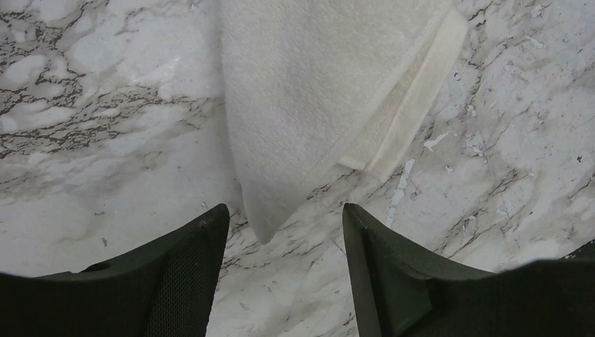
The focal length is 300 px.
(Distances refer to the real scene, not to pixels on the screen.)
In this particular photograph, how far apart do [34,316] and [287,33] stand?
13.7cm

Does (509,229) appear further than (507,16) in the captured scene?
Yes

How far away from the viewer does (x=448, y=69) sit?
18.1cm

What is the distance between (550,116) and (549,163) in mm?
38

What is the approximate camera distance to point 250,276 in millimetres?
214

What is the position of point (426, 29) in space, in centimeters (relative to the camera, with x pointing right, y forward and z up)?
(6.1, 14.6, 6.9)

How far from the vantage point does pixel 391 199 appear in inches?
8.42

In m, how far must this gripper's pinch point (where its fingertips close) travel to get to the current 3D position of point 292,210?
0.015

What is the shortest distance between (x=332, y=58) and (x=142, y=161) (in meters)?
0.119

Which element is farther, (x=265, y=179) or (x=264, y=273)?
(x=264, y=273)

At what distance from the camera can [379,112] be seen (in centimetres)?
18.0

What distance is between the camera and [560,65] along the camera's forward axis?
0.663ft

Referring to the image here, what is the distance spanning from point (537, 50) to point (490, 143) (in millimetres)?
64

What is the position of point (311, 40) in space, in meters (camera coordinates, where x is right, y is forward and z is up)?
(0.006, 0.143, 0.062)

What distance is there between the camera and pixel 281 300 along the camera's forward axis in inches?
8.95

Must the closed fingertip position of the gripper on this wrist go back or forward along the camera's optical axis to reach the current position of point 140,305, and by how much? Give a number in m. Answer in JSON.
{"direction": "back", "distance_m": 0.083}

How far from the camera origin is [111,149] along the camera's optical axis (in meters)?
0.167

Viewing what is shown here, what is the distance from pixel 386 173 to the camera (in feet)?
0.672

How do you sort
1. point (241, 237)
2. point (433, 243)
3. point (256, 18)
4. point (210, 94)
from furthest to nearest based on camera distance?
point (433, 243)
point (241, 237)
point (210, 94)
point (256, 18)

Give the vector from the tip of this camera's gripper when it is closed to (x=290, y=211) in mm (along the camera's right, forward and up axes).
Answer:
(2, 15, -3)

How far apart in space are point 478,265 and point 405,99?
6.54 inches

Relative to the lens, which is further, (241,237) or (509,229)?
(509,229)

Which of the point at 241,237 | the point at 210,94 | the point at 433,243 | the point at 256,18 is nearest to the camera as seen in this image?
the point at 256,18

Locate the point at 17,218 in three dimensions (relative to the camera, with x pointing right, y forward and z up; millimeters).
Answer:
(-160, 171, -26)

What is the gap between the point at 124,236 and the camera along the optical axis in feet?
0.611

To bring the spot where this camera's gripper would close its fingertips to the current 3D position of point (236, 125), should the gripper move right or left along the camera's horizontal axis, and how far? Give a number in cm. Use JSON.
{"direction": "left", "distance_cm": 2.6}

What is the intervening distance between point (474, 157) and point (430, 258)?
0.164 metres
